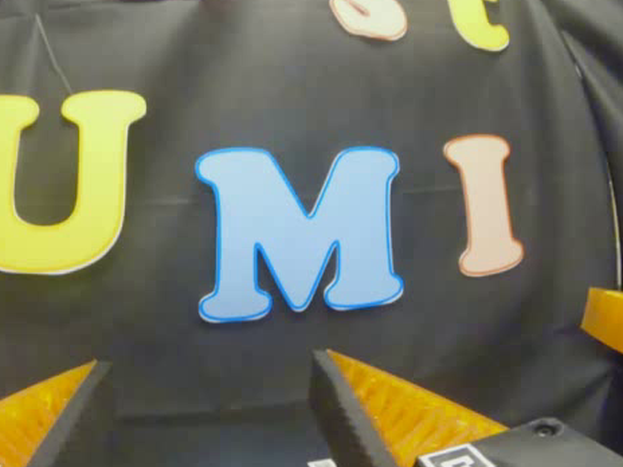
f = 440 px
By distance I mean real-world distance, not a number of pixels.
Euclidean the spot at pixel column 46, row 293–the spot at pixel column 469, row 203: 80 cm
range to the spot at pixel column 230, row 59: 71 cm
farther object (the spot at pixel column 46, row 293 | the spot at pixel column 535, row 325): the spot at pixel column 535, row 325
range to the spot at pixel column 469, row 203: 85 cm
